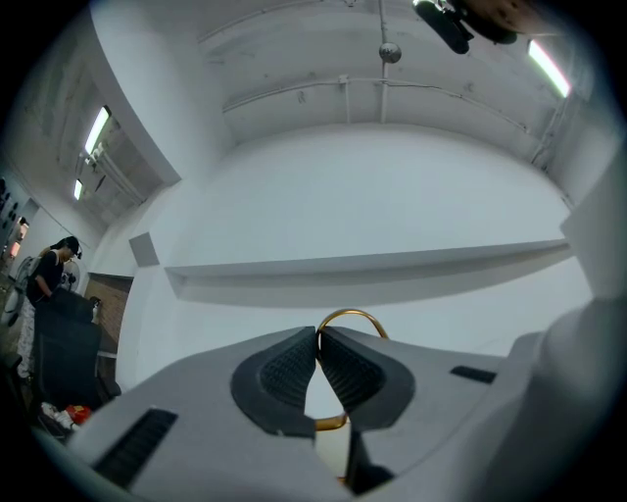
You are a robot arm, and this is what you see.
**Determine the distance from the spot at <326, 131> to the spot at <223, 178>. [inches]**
40.6 inches

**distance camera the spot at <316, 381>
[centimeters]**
44.0 centimeters

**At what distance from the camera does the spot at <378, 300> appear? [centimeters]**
55.6 centimeters

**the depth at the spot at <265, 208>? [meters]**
0.714 meters

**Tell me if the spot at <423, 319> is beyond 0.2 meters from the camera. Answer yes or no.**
yes

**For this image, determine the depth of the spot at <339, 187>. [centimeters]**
70.4 centimeters

